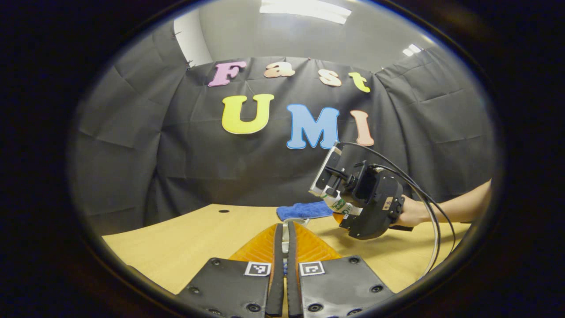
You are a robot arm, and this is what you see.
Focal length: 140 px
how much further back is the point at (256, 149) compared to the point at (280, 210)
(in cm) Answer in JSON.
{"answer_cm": 18.1}
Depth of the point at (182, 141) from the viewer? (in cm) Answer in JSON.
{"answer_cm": 76.1}
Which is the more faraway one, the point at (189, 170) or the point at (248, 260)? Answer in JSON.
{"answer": "point at (189, 170)"}
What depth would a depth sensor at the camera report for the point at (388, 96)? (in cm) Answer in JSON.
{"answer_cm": 93.2}
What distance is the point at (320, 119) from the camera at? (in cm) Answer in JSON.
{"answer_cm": 87.6}
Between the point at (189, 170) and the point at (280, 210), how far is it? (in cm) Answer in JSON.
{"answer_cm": 62.1}
